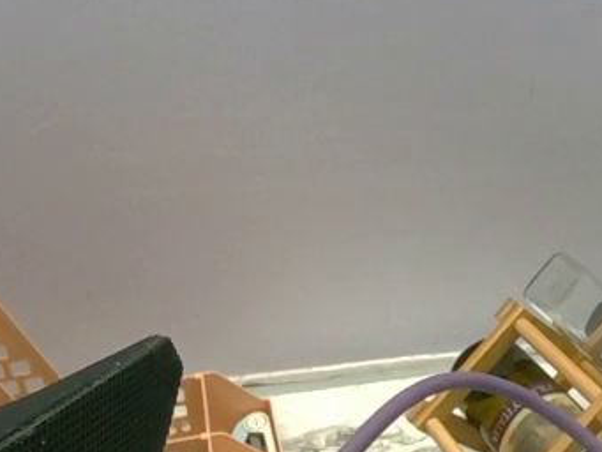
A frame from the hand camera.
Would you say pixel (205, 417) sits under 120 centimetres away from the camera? yes
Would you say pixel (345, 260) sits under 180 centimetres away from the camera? yes
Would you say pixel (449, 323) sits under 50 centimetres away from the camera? no
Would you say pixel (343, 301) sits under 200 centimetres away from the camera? yes
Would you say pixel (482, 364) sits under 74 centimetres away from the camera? yes
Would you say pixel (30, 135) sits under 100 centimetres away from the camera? yes
